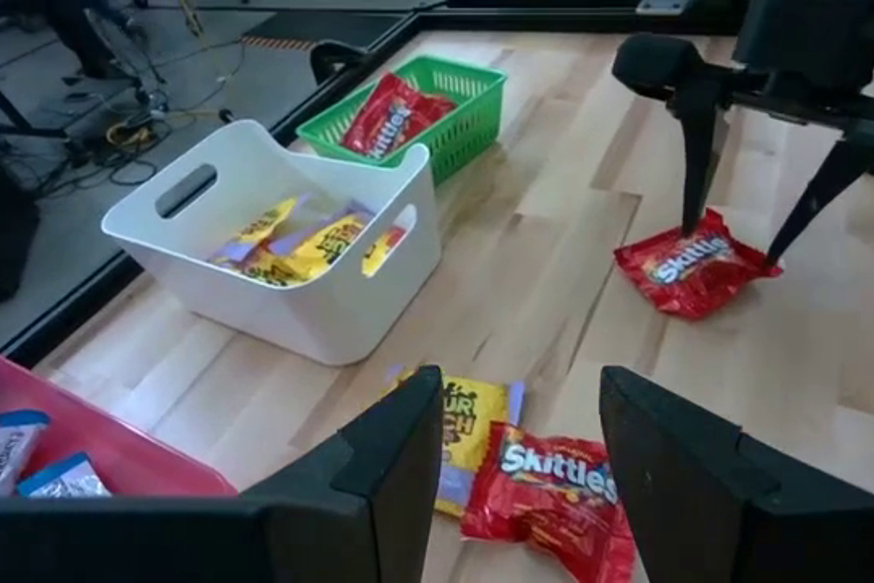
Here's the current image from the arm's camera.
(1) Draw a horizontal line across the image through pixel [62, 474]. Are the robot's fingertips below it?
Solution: No
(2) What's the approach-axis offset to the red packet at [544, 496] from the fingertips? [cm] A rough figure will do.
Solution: About 9 cm
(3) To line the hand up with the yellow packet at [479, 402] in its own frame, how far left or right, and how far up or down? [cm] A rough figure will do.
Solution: 1 cm left, 9 cm down
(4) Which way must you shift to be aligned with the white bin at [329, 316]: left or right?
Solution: Left
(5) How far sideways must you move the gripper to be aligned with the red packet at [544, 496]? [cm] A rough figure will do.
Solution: 2 cm right
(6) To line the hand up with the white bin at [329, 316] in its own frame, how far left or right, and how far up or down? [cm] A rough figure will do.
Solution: 9 cm left, 5 cm down
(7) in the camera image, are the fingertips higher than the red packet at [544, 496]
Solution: Yes
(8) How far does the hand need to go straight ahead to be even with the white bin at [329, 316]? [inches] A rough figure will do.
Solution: About 7 in
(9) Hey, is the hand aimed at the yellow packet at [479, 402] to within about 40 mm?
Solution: No
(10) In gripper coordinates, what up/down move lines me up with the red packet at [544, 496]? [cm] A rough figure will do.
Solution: 11 cm down
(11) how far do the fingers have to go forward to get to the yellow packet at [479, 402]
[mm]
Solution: About 149 mm
